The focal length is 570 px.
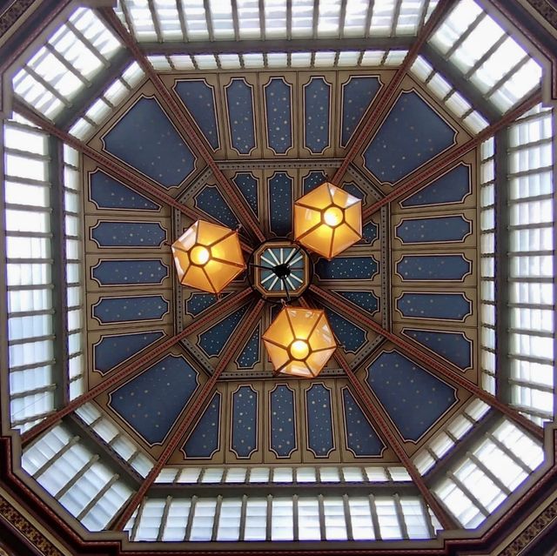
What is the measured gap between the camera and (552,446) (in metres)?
11.0

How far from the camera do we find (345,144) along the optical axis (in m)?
13.9

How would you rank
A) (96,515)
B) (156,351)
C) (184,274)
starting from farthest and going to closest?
(156,351)
(96,515)
(184,274)

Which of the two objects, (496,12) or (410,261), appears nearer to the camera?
(496,12)

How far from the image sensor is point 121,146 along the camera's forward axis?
1370 centimetres

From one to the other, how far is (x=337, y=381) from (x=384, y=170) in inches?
216

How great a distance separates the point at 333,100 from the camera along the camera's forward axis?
13.4m

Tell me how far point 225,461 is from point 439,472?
522 cm

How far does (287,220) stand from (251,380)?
4.27m

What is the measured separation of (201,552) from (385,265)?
7868 mm

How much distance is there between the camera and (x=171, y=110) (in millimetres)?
13312

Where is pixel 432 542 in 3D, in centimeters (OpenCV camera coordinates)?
(309, 528, 1130)

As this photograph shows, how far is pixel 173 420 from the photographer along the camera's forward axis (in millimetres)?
14445

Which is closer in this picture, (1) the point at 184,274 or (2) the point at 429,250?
(1) the point at 184,274

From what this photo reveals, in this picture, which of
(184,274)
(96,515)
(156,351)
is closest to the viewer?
(184,274)

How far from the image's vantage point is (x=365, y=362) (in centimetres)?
1469

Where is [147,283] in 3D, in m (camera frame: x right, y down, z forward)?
(-3.34, 0.13, 14.45)

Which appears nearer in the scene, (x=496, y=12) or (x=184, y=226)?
(x=496, y=12)

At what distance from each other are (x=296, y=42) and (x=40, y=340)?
865cm

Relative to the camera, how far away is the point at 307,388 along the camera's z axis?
14.7 meters

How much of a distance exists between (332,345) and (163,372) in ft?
20.1

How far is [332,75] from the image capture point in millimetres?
13188

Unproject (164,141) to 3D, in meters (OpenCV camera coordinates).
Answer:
(-2.79, -3.33, 13.77)
